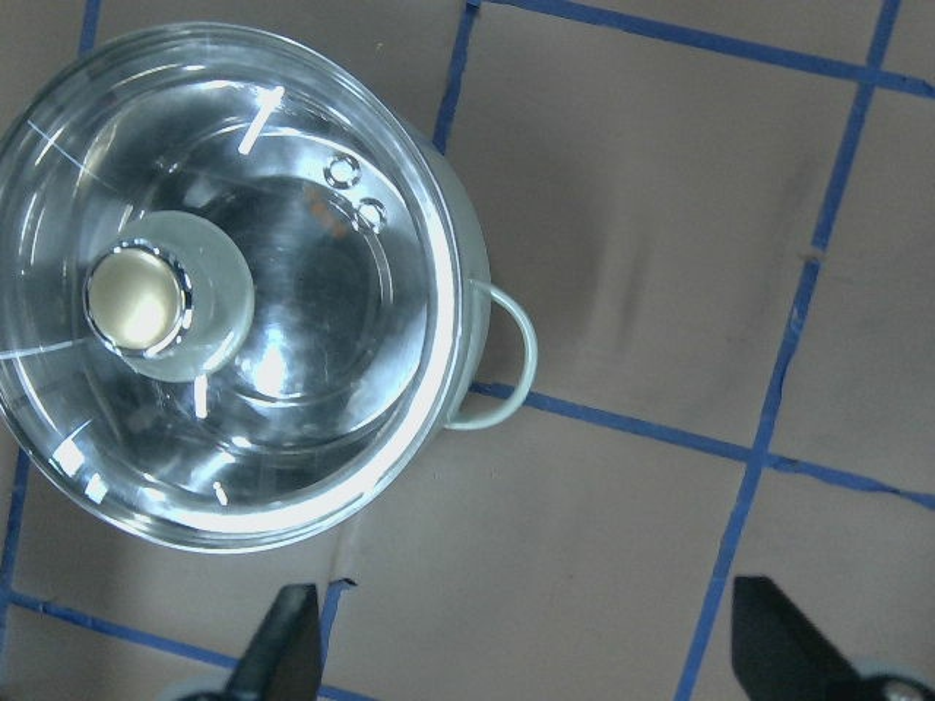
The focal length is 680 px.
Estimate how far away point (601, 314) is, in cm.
43.2
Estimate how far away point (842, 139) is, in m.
0.41
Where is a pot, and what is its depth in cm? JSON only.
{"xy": [249, 291], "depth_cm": 28.3}
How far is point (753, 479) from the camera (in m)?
0.43
